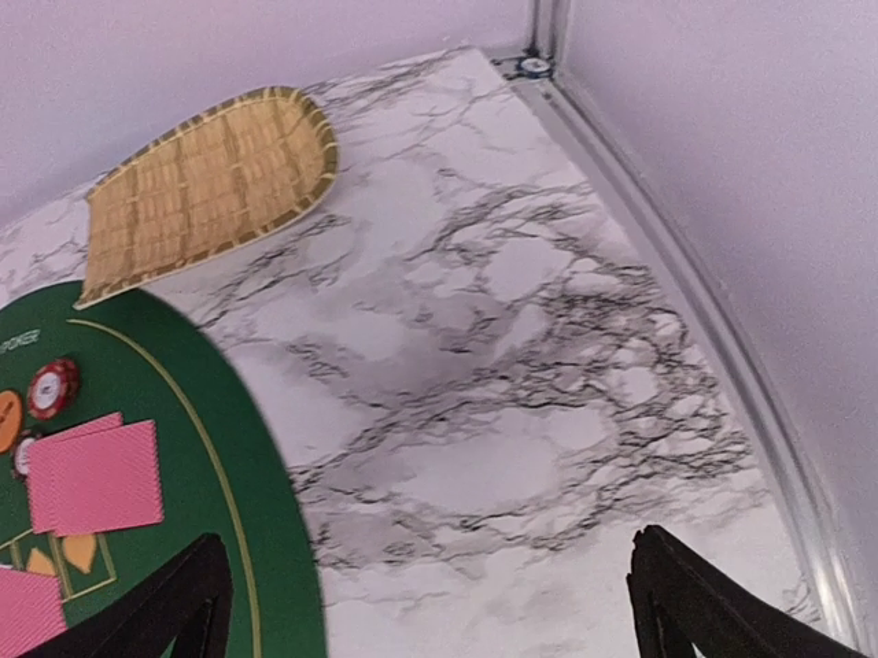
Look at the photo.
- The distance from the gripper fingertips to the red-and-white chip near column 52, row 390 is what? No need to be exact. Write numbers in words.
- Twelve inches.
